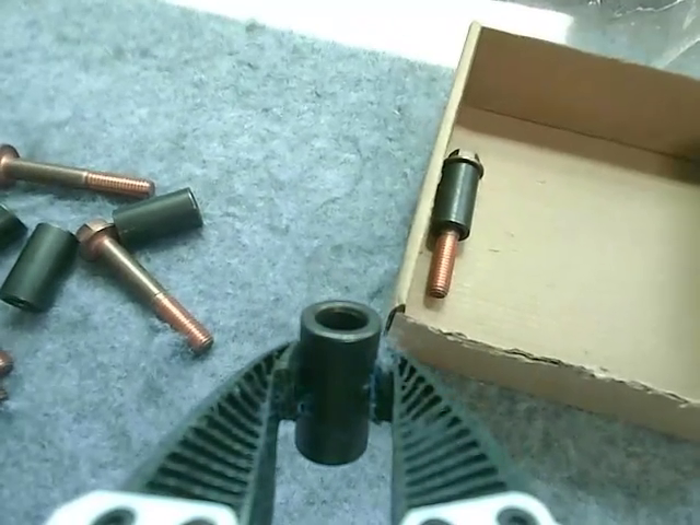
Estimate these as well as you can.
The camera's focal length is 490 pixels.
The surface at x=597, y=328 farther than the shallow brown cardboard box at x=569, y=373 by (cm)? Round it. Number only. 5
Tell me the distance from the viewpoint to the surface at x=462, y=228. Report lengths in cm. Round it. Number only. 22
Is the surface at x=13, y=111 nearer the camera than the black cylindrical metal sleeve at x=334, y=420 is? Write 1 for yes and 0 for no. 0
